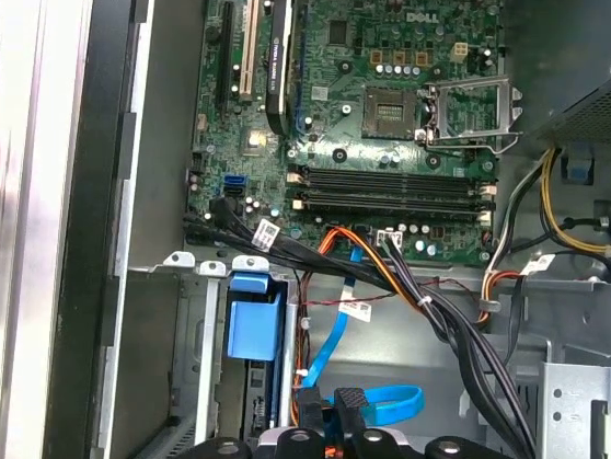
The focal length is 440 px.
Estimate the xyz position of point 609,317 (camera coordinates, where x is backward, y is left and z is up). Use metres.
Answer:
(-0.202, -0.142, -0.041)

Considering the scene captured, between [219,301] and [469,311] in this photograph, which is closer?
[219,301]

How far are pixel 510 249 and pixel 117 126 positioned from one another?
11.67 inches

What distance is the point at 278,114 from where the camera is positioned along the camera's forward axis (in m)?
0.289

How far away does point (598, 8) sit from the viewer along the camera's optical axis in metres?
0.241

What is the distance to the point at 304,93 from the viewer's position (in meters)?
0.359

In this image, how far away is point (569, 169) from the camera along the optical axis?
355 mm

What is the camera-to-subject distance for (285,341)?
212mm

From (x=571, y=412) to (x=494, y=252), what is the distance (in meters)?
0.163

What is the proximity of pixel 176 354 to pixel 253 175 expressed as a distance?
15.9 cm

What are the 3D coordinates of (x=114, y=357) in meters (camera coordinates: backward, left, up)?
(-0.192, 0.086, -0.057)

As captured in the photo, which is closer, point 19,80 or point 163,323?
point 163,323

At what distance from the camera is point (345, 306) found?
29.3 cm

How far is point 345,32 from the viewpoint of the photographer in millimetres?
363

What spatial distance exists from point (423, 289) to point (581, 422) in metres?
0.120

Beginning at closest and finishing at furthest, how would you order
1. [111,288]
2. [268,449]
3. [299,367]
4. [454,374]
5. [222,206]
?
1. [268,449]
2. [111,288]
3. [299,367]
4. [222,206]
5. [454,374]

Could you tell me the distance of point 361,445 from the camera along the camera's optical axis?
0.359ft

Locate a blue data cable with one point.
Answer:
(375,397)
